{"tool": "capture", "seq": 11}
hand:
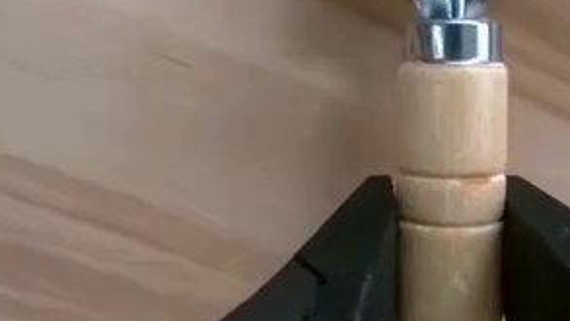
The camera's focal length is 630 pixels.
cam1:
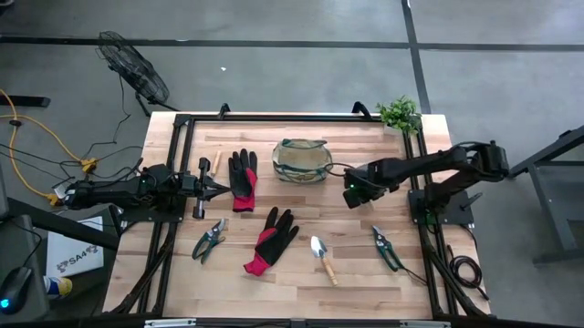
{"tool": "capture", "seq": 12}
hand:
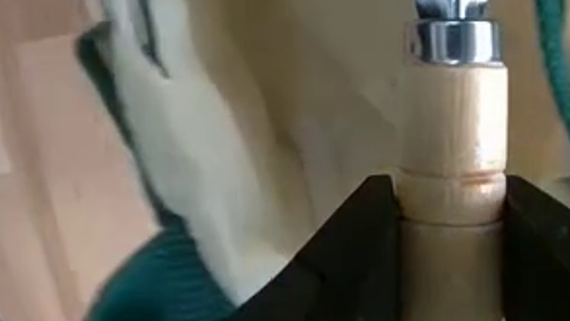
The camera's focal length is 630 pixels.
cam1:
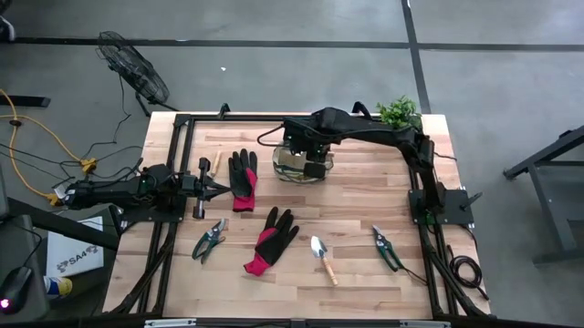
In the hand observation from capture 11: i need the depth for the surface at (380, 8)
around 0.111 metres
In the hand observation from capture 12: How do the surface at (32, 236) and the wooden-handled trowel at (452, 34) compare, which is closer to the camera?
the wooden-handled trowel at (452, 34)
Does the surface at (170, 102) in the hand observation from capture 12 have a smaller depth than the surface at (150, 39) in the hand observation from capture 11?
no
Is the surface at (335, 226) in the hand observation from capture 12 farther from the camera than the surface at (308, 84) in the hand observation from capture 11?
no
